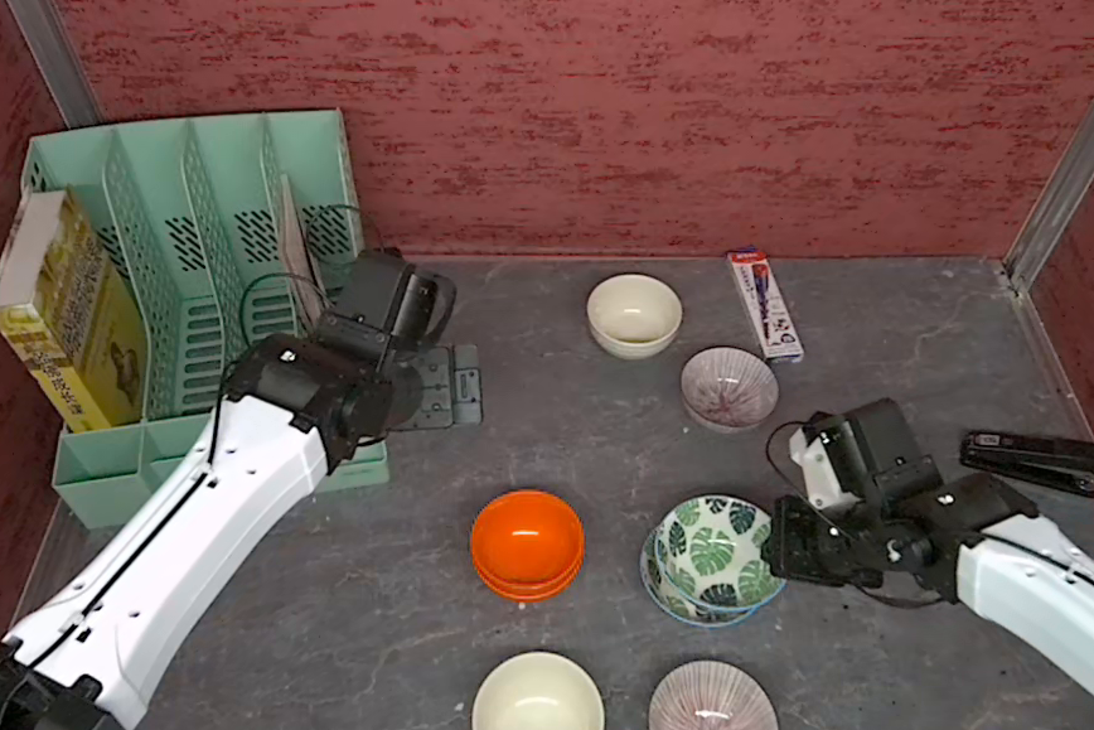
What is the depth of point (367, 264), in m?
0.61
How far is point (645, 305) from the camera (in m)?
1.13
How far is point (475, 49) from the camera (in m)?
1.02
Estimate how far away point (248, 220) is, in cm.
110.9
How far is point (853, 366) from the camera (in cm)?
113.1
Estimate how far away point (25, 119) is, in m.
0.98
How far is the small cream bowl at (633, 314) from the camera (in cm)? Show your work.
Physical size ≈ 12.1 cm
Edge pixels: (584, 314), (682, 314)
Apparent size = 682 − 584 = 98 px
Focal length ≈ 910 px
Depth = focal length × physical size ÷ apparent size = 910 × 12.1 ÷ 98 = 112.4 cm
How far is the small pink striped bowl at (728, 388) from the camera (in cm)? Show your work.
Physical size ≈ 11.6 cm
Edge pixels: (678, 388), (779, 388)
Apparent size = 779 − 678 = 101 px
Depth = focal length × physical size ÷ apparent size = 910 × 11.6 ÷ 101 = 104.5 cm
